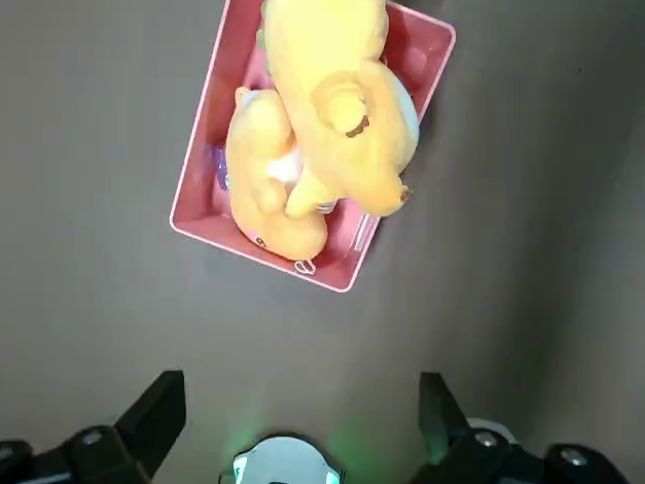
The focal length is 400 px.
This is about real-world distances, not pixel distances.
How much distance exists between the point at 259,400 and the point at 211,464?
17.3 centimetres

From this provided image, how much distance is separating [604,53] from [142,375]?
0.818 metres

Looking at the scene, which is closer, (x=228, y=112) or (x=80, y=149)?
(x=228, y=112)

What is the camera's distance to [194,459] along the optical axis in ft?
2.326

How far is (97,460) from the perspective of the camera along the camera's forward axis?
0.086 m

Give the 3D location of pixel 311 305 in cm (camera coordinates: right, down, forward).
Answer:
(-1.7, 9.7, 61.1)

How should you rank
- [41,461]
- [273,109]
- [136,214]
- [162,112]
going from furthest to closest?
[136,214] → [162,112] → [273,109] → [41,461]

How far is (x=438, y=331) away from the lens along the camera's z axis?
0.607 m

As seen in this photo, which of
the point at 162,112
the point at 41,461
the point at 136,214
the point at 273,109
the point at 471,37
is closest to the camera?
the point at 41,461

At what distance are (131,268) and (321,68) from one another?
44.0 cm

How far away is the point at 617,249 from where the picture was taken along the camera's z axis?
55.4 cm

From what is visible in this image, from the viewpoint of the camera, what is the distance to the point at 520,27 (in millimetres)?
493

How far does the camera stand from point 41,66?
21.55 inches

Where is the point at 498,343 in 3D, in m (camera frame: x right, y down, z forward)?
(0.270, 0.156, 0.605)

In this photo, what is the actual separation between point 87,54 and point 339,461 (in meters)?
0.739

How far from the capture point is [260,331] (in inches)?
24.78

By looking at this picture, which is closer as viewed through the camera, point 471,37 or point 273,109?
point 273,109

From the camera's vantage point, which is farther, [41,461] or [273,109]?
[273,109]

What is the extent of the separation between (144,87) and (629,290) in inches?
29.21

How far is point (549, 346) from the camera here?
1.968ft

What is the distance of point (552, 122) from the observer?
518 millimetres

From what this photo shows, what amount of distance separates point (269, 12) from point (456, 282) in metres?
0.424

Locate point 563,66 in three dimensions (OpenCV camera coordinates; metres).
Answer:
(0.303, -0.221, 0.500)
